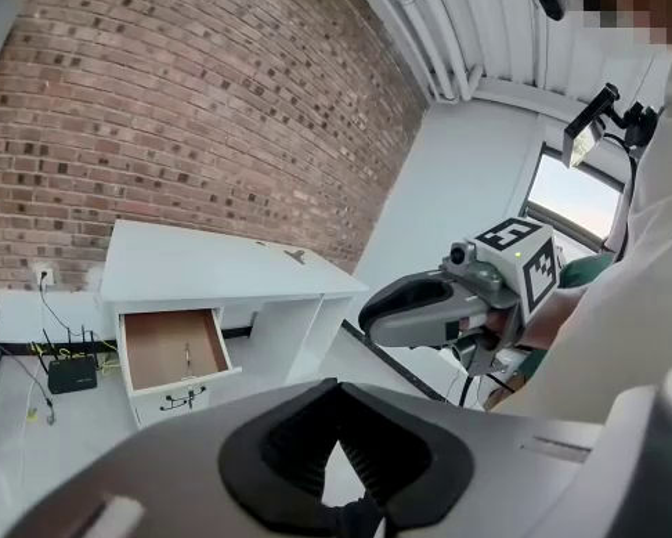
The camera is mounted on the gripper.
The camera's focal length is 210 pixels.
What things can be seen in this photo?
There is a white desk with a drawer, a brick wall, a black box with antennas, a window, a lamp, and two hand-held grippers.

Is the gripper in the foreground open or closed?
The foreground gripper looks closed, with the tips of its black fingers meeting.

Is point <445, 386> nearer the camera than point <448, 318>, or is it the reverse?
Closer: point <448, 318>

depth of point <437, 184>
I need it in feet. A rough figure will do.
That's 6 feet.

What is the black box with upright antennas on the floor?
It looks like a Wi-Fi router.

